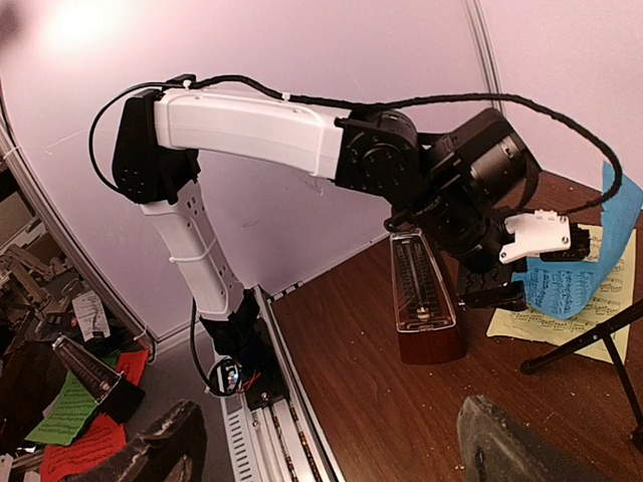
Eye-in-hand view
What's the distance to pixel (378, 93) from the camera position? 657 millimetres
Please tell me the depth of pixel (303, 82) as seen from the camera. 602 millimetres
From the camera's point of view, is pixel (395, 330) or pixel (503, 289) farther away? pixel (395, 330)
What's the depth of pixel (594, 282) in this frame? 401 millimetres
Which is the more distant of pixel (374, 294) and pixel (329, 206)? pixel (329, 206)
Please give distance of pixel (329, 206) from pixel (374, 294). 232 millimetres
